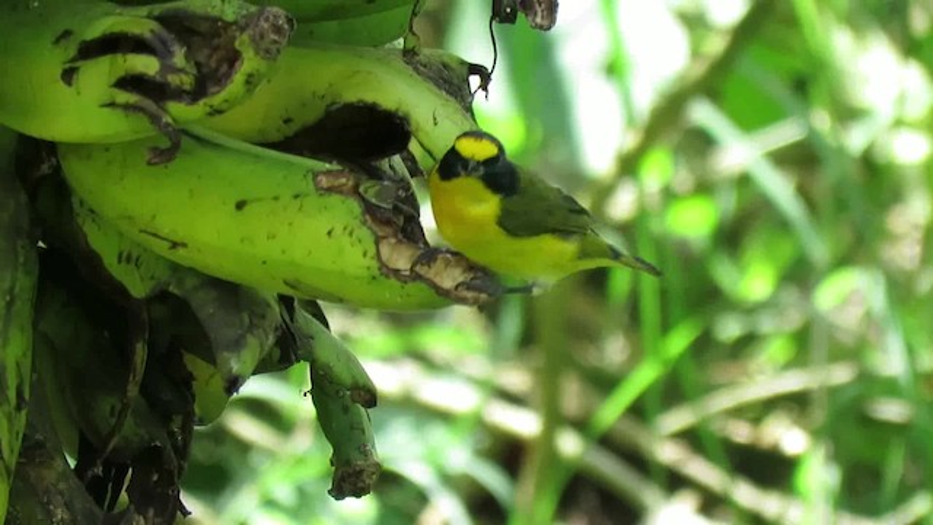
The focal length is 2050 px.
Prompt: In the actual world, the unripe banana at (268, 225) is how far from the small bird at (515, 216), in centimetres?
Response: ~10.4 centimetres

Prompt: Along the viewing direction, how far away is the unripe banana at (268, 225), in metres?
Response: ~0.737 metres

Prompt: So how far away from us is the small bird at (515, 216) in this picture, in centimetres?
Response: ~78.9 centimetres

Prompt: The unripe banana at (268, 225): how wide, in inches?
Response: ~1.9 inches

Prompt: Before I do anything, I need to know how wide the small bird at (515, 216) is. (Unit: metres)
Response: ~0.039 metres

